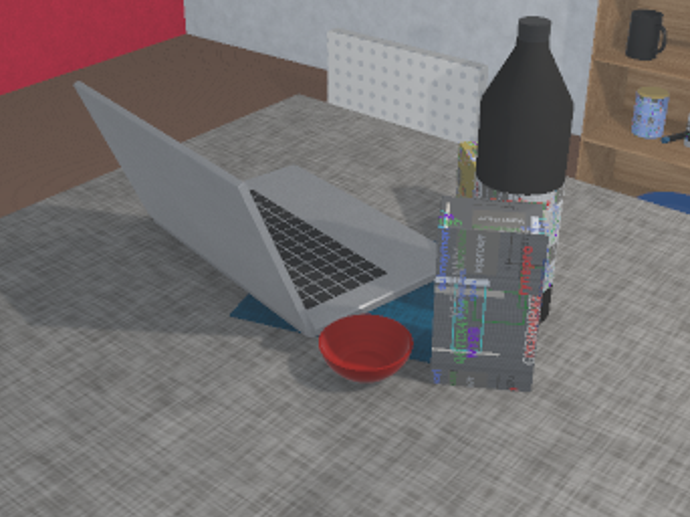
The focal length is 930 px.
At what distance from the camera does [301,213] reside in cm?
114.9

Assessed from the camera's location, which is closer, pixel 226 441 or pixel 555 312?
pixel 226 441

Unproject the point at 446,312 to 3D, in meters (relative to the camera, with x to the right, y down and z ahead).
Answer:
(0.092, 0.048, 0.838)

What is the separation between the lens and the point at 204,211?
0.94 metres

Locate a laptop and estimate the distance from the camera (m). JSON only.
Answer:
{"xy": [299, 213], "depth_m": 1.149}

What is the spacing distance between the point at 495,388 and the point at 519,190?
187 millimetres

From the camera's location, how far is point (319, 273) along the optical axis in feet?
3.37

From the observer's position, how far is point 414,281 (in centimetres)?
101.4

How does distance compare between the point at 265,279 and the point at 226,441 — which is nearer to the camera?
the point at 226,441

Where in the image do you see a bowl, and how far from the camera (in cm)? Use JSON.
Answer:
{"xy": [366, 348], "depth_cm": 92.2}

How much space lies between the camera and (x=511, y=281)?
2.664 ft

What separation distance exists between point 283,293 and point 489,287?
0.21m

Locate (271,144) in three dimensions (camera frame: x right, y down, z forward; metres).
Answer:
(-0.108, -0.167, 1.357)

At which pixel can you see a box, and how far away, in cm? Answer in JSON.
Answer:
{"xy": [489, 291], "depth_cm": 82.1}

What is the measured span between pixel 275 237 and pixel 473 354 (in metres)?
0.33

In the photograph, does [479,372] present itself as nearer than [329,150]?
Yes

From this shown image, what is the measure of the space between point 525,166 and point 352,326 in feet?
0.76

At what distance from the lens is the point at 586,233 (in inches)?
44.44

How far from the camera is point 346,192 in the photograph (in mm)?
1195

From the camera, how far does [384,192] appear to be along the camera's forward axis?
4.011 ft
